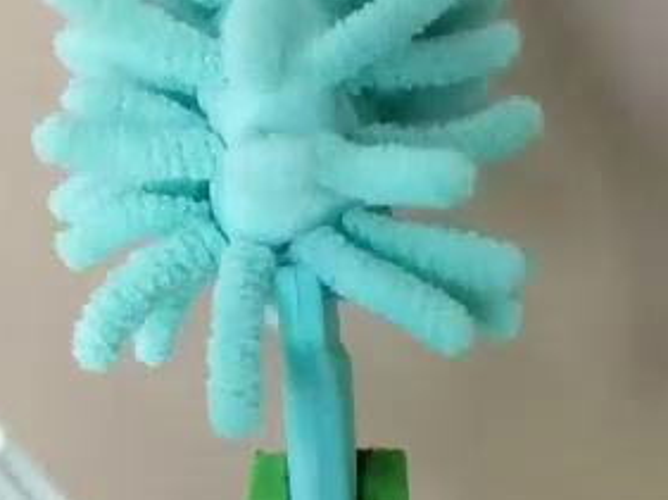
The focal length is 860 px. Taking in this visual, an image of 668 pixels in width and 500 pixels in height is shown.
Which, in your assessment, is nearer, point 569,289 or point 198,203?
point 198,203

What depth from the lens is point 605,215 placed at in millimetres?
243

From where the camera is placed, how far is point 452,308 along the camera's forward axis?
10.9 cm

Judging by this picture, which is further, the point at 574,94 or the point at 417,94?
the point at 574,94

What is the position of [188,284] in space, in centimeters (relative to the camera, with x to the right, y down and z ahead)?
(-2.0, 0.5, 11.9)

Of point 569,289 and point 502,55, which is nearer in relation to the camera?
point 502,55

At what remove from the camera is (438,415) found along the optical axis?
0.272m

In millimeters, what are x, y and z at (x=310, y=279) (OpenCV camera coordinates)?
(-3, 4, 111)

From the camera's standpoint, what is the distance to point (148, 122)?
0.383 ft

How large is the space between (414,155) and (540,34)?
0.508 feet

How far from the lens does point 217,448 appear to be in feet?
0.998

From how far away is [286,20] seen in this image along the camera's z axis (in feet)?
0.338

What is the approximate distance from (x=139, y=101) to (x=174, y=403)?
0.682 feet

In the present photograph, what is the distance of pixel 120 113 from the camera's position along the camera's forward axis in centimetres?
11.8

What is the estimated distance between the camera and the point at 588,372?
25.3cm

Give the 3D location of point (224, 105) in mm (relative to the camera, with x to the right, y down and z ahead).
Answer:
(-14, -18, 108)

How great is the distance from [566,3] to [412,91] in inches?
5.73

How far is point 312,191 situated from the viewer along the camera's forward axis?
10.6 cm

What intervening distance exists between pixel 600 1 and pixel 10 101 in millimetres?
216

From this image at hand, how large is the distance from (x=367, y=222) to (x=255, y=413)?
31 mm

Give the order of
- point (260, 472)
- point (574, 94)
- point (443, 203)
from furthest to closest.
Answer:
point (574, 94)
point (260, 472)
point (443, 203)

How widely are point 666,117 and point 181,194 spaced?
0.165m

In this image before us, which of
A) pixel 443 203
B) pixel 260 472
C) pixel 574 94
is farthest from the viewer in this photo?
pixel 574 94
